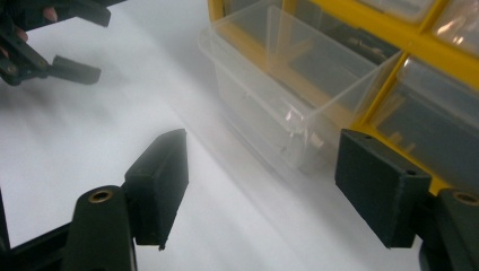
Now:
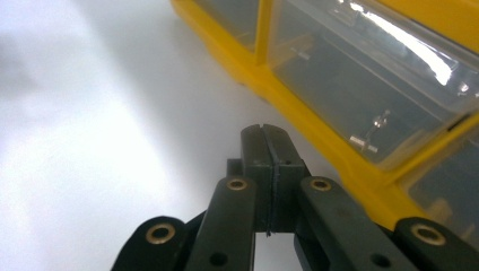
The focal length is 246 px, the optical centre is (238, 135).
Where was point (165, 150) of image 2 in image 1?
[220, 115]
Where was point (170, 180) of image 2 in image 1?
[225, 132]
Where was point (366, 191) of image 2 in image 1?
[349, 128]
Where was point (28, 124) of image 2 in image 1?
[128, 103]
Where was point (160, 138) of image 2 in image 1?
[216, 108]
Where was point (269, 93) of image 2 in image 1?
[286, 76]
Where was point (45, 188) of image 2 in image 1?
[148, 138]
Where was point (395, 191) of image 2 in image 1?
[367, 127]
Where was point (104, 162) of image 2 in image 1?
[182, 123]
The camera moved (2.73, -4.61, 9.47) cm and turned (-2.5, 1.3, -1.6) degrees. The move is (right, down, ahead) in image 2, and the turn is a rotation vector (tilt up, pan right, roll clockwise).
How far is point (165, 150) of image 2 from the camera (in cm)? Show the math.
Same point in image 1: (220, 115)
Lens distortion: small
Corrected for the turn = (220, 115) rotated by (2.5, -1.3, 1.6) degrees = (215, 104)
Disparity in x = 215 - 165 = 50 px
Pixels from centre = 215 - 238 = -23 px
Depth = (focal length × move right - pixels from centre × move ahead) / disparity = (246 × 2.73 - (-23) × 9.47) / 50 = (671.58 - (-217.81)) / 50 = 889.39 / 50 = 17.8 cm
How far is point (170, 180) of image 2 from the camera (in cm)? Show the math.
Same point in image 1: (225, 132)
Lens distortion: small
Corrected for the turn = (225, 132) rotated by (2.5, -1.3, 1.6) degrees = (220, 121)
Disparity in y = 121 - 180 = -59 px
Pixels from centre = 121 - 135 = -14 px
Depth = (focal length × move down - pixels from centre × move ahead) / disparity = (246 × (-4.61) - (-14) × 9.47) / (-59) = (-1134.06 - (-132.58)) / (-59) = -1001.48 / (-59) = 17.0 cm
